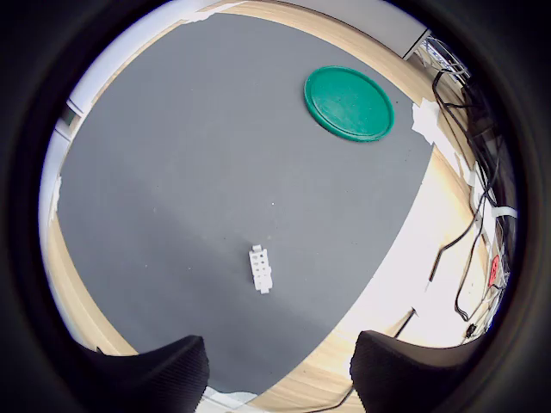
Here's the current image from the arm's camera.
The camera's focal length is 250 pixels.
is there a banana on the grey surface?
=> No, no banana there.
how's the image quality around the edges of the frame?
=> There's heavy dark vignetting around the edges, with a round fisheye-style view.
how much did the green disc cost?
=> Can't tell from a photo.
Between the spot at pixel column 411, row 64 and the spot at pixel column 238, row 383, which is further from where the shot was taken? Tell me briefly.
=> Probably the spot at pixel column 411, row 64.
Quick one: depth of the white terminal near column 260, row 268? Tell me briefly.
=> Looks like 0.145 m.
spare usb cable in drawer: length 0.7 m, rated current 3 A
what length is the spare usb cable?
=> The spare USB cable is 0.7 m long.
